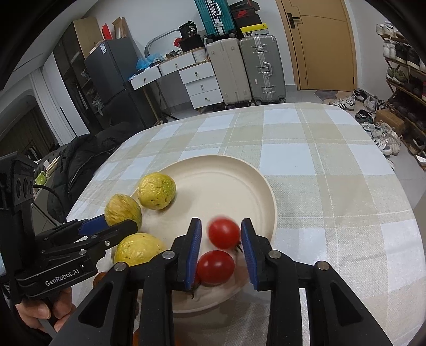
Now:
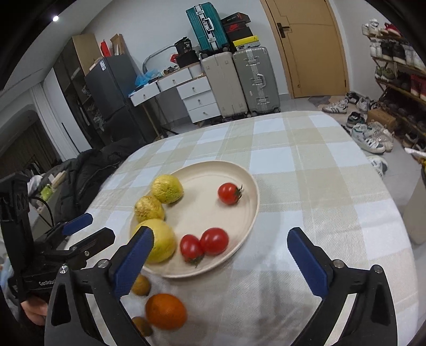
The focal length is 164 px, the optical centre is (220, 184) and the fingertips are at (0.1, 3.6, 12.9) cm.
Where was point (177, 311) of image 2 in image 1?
out of view
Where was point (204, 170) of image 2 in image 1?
[204, 166]
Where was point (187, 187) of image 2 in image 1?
[183, 186]
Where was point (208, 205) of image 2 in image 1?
[207, 212]
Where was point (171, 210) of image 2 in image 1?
[161, 217]
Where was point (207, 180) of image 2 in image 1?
[208, 179]
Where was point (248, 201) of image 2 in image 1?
[260, 211]
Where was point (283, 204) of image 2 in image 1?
[302, 218]
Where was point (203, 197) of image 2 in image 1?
[202, 201]
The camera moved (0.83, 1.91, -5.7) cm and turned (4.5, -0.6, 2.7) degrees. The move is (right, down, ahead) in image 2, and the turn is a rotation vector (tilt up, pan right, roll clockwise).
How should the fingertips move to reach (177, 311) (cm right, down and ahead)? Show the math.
Match in image 1: out of view, so can't triangulate
Depth by eye: about 12.5 cm
Right of the camera: about -4.4 cm
Down from the camera: about 13.0 cm
Offset = (right, down, depth) - fingertips = (-4.4, 13.0, 12.5) - (0.1, 3.6, 12.9) = (-4.5, 9.4, -0.4) cm
Between the fingers? no
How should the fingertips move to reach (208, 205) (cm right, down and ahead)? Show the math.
Match in image 1: (207, 212)
Lens distortion: small
Corrected for the turn = (207, 212) rotated by (-4.5, 0.6, -2.7) degrees = (210, 226)
Disparity in y = 226 - 205 = 21 px
Pixels from centre = 226 - 184 = 42 px
Depth = (focal length * move down - pixels from centre * move ahead) / disparity = (164 * 1.91 - 42 * (-5.7)) / 21 = (313.24 - (-239.4)) / 21 = 552.64 / 21 = 26.3 cm
Right of the camera = (x - centre x) * depth / focal length = (208 - 220) * 26.3 / 164 = -1.9 cm
Down from the camera = (y - centre y) * depth / focal length = (205 - 184) * 26.3 / 164 = 3.4 cm
Offset = (right, down, depth) - fingertips = (-1.9, 3.4, 26.3) - (0.1, 3.6, 12.9) = (-2.0, -0.2, 13.4) cm
Between the fingers? no
